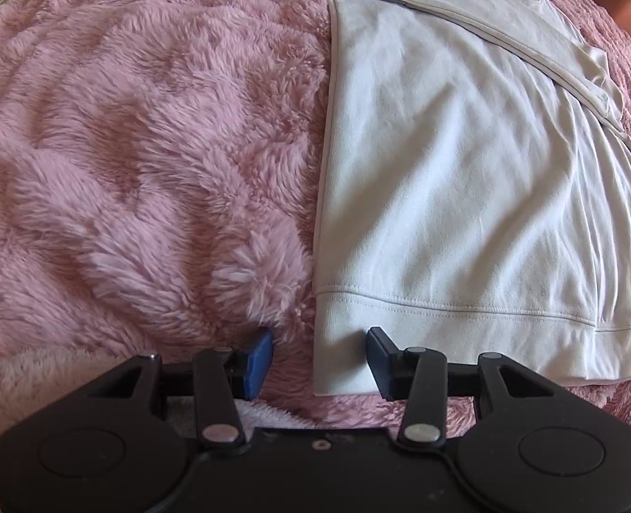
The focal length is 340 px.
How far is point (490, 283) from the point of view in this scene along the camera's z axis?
19.5 centimetres

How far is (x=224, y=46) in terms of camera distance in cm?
20.2

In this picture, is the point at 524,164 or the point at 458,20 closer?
the point at 524,164

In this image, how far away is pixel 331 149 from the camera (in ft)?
0.648

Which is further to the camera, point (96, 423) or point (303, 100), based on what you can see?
point (303, 100)

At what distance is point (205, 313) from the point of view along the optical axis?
6.68 inches

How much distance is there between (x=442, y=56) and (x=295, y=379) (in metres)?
0.275

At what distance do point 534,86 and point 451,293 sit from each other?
0.262 meters

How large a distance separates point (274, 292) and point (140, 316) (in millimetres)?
72

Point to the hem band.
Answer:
(451,329)

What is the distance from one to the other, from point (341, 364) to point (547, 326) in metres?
0.152

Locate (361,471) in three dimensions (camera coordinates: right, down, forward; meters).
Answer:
(0.008, 0.038, 0.051)

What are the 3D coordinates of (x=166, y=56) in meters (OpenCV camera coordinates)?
(-0.101, -0.133, 0.186)

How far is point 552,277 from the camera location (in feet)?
0.673

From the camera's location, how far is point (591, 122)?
0.298 meters

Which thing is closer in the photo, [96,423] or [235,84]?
[96,423]

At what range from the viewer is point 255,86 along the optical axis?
0.203 metres

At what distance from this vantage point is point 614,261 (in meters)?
0.241
